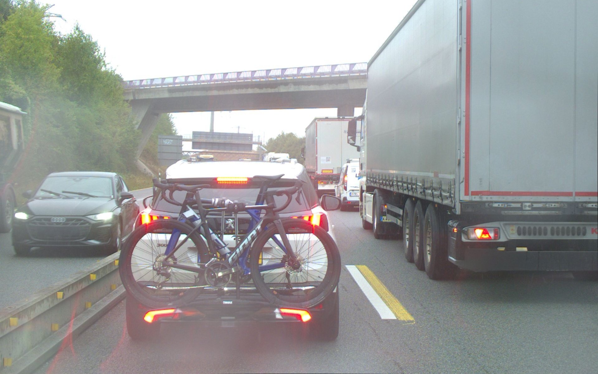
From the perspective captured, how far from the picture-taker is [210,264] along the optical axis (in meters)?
7.88

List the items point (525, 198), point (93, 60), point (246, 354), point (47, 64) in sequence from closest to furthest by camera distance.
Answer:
point (246, 354), point (525, 198), point (47, 64), point (93, 60)

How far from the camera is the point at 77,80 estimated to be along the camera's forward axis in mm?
76160

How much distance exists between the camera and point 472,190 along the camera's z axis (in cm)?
1129

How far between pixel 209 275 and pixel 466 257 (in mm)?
4485

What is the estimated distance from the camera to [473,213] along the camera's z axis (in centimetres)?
1155

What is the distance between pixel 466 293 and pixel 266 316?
4.39 metres

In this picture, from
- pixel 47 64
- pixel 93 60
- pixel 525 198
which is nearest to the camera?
pixel 525 198

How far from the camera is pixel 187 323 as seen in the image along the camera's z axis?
7826 millimetres

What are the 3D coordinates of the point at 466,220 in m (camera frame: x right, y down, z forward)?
(1.84, 0.40, 11.62)

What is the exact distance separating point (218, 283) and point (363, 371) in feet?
4.10

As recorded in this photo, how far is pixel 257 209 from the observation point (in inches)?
316

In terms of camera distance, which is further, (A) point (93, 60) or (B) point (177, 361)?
(A) point (93, 60)

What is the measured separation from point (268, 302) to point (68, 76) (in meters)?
58.7

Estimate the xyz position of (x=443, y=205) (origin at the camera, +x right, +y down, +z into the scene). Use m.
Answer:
(1.59, 0.24, 11.54)

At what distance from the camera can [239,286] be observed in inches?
310

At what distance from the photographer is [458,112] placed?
38.4 ft

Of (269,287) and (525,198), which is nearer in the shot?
(269,287)

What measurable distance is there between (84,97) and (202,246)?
2772 inches

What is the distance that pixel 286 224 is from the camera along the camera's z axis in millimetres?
7950

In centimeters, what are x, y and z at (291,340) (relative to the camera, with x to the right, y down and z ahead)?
(-4, 113, 777)

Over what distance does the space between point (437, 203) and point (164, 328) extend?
469 cm

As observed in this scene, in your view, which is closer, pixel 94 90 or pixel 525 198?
pixel 525 198
